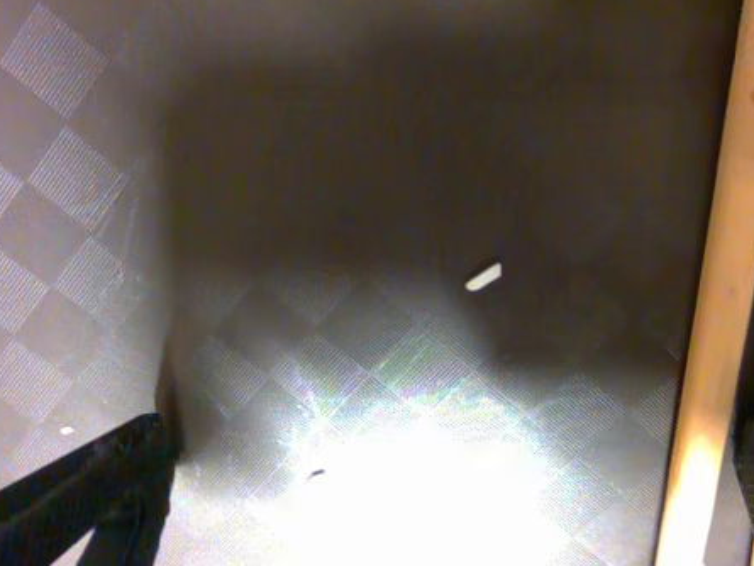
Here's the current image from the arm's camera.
**Question:** fingertips—the chopsticks near column 736, row 295 distance?
A) 10.5 cm
B) 5.4 cm
C) 20.3 cm
D) 39.4 cm
**Answer:** B)

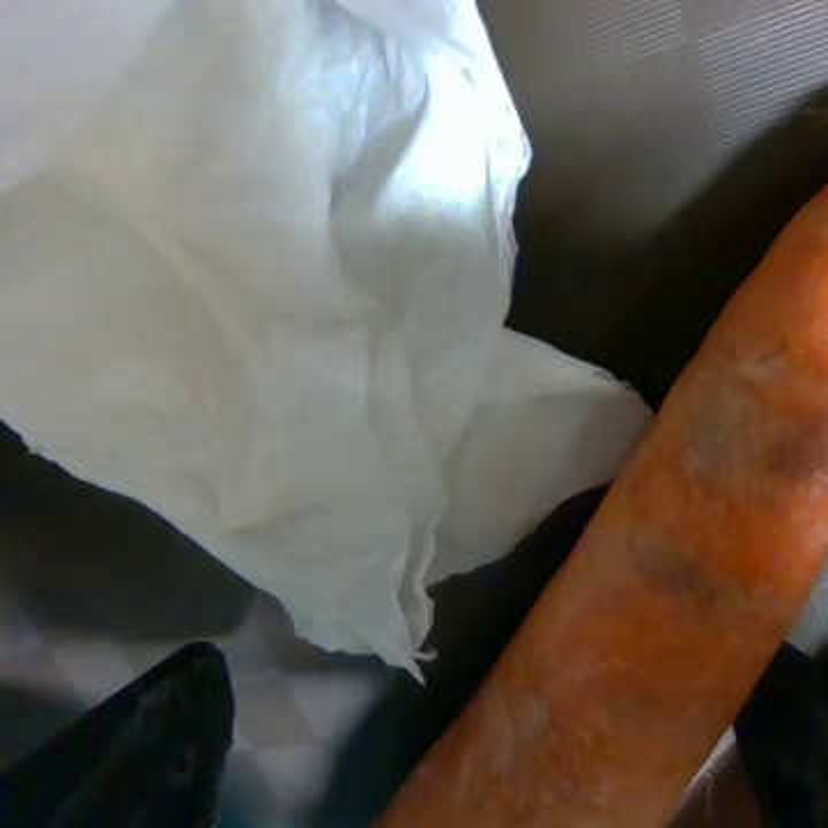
**Question:** fingertips—the white crumpled napkin near column 203, row 254 distance?
A) 6.1 cm
B) 3.2 cm
**Answer:** A)

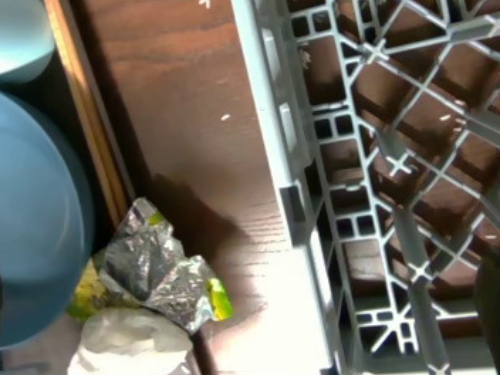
**Question:** fingertips—the large square grey plastic rack near column 473, row 80 distance?
A) 24.5 cm
B) 48.8 cm
**Answer:** A)

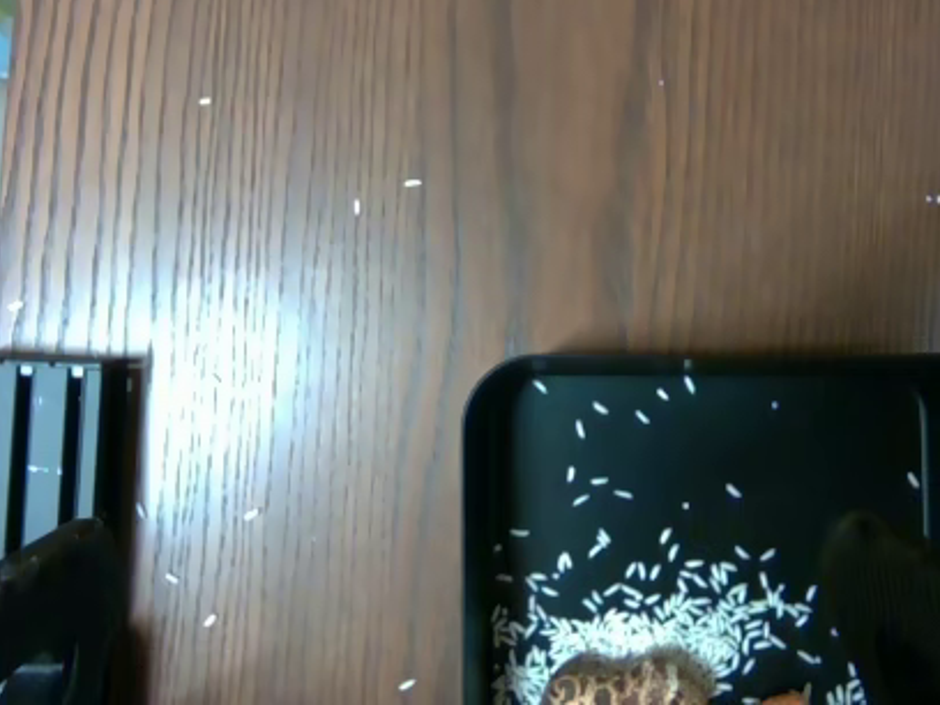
**Question:** fingertips—the black slotted block near column 42, row 450 distance?
A) 24.8 cm
B) 15.5 cm
C) 9.7 cm
**Answer:** A)

